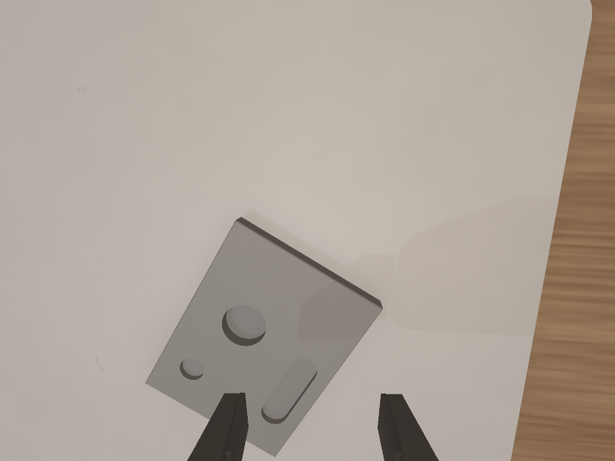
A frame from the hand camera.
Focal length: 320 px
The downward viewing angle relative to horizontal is 77 degrees.
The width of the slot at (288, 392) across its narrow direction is 13 mm.
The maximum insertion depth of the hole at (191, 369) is 3 mm.
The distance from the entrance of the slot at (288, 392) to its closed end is 3 mm.
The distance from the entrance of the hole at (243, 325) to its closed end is 6 mm.
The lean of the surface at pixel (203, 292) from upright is 90 degrees.
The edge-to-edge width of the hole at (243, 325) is 21 mm.
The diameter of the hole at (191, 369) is 12 mm.
